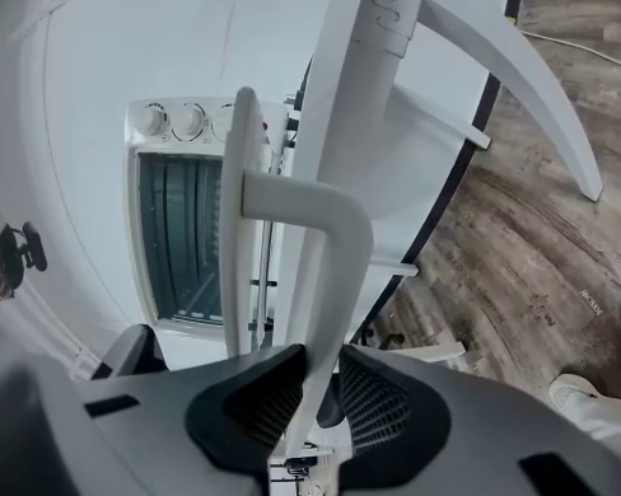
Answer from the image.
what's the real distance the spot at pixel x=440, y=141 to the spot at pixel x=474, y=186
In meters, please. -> 0.237 m.
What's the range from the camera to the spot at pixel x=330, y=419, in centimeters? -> 76.9 cm.
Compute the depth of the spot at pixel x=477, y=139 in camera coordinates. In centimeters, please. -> 53.4 cm.
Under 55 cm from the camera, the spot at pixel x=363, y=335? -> No.
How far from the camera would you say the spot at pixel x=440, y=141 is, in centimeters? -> 62.1 cm.
